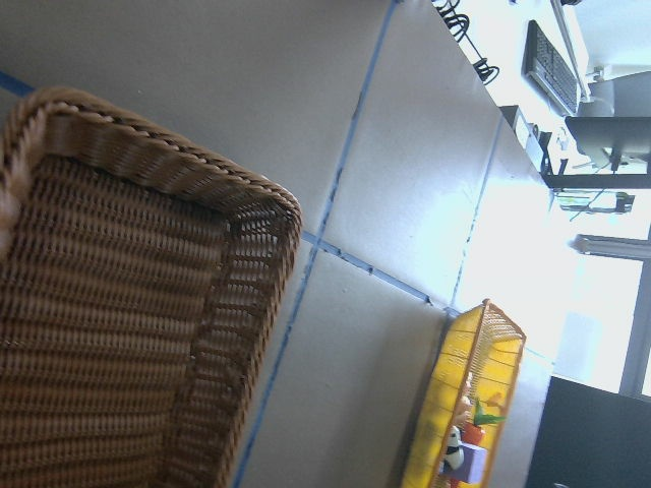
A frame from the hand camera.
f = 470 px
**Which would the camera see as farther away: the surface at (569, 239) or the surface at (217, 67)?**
the surface at (569, 239)

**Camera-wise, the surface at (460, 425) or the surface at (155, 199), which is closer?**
I'd say the surface at (155, 199).

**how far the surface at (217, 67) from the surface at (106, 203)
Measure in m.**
It's about 0.165 m.

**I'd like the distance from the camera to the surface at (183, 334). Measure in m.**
I'd estimate 0.430 m.

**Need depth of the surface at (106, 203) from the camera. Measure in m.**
That's 0.365 m.

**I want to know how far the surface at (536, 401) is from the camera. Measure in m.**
Approximately 1.352 m.

